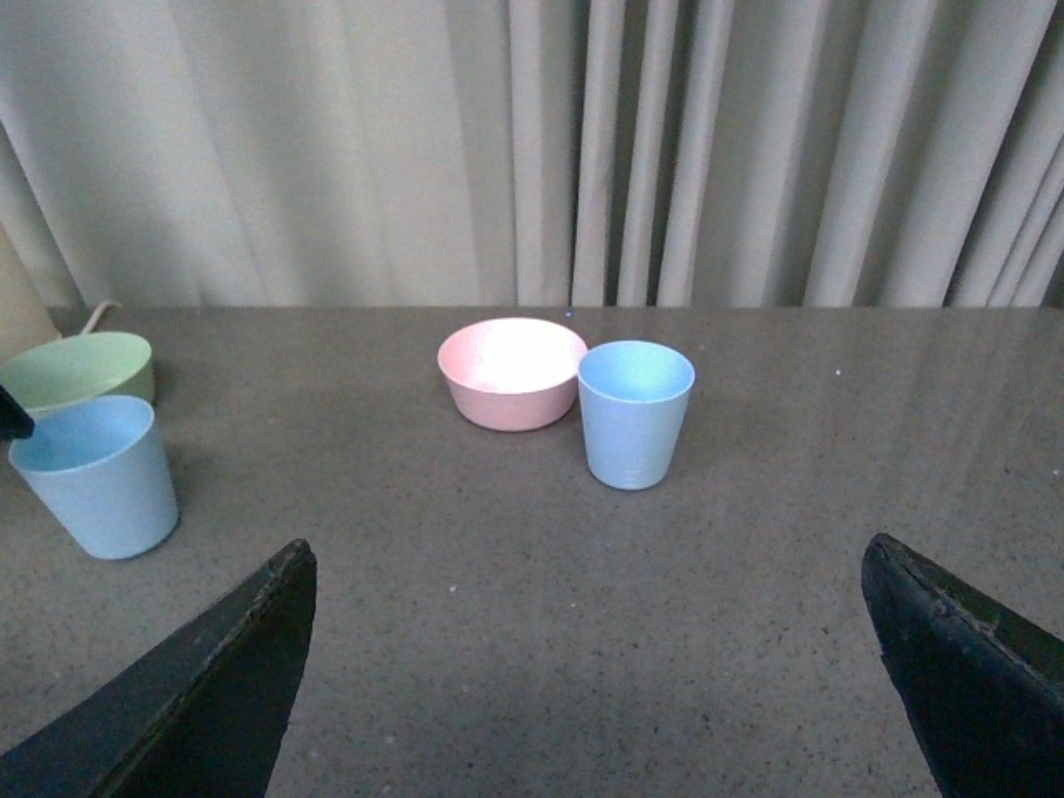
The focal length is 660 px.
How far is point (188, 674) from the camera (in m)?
0.07
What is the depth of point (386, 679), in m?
0.34
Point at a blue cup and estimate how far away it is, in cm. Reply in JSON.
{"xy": [637, 383], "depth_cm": 47.7}
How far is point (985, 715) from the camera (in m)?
0.08
